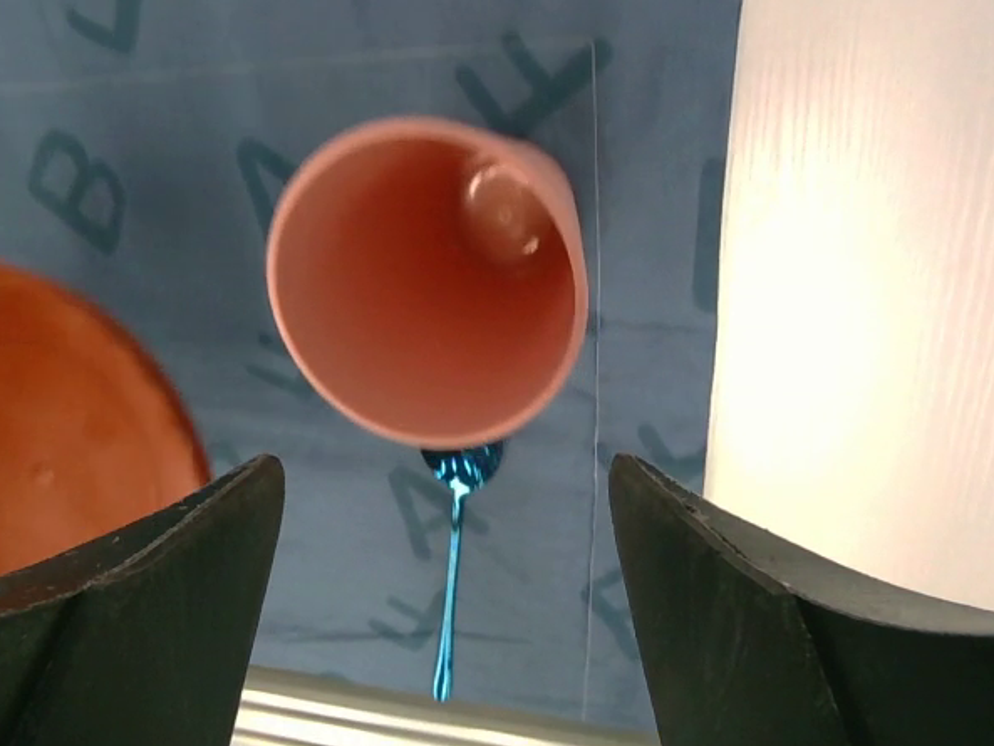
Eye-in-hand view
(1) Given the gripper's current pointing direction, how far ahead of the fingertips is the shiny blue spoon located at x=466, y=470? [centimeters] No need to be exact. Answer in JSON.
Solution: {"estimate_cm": 9}
